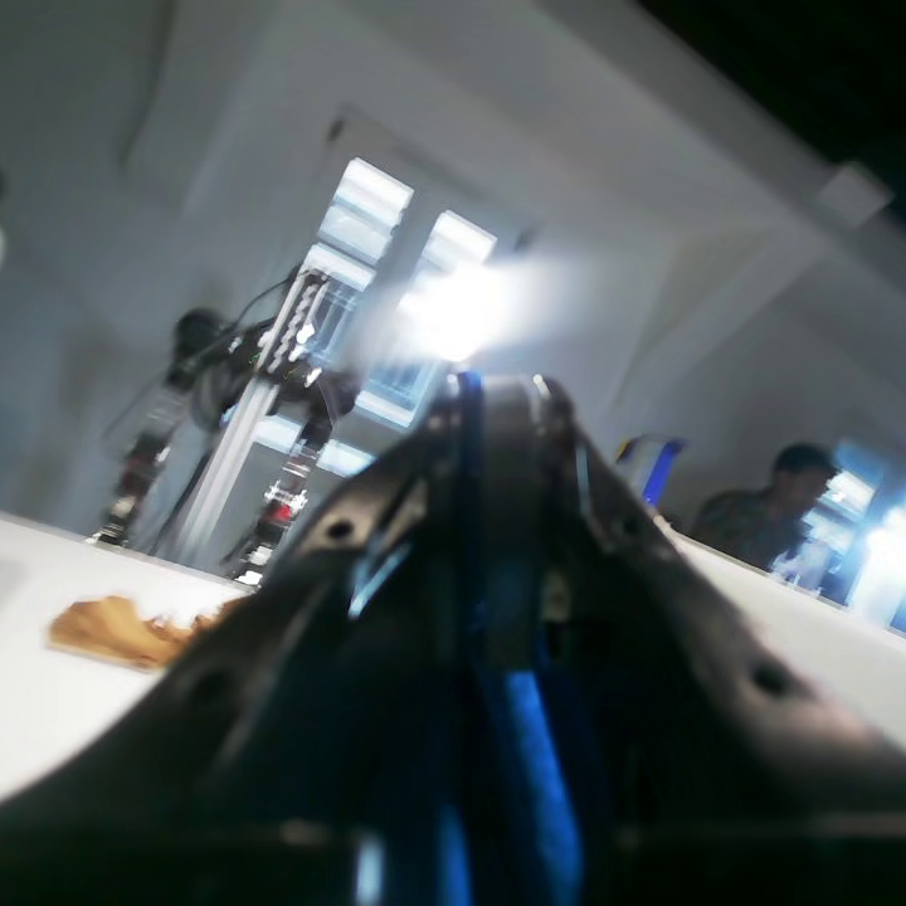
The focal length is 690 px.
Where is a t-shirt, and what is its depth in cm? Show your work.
Position in the image: (735, 526)
Edge pixels: (705, 504), (796, 546)
Span in pixels = √((796 - 705)² + (546 - 504)²) = 100 px
Actual span ≈ 34.7 cm
Distance from the camera = focal length × actual span / span in pixels = 690 × 34.7 / 100 = 239.4 cm
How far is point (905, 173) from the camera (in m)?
2.797
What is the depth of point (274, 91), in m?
2.545
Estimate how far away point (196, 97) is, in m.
2.494
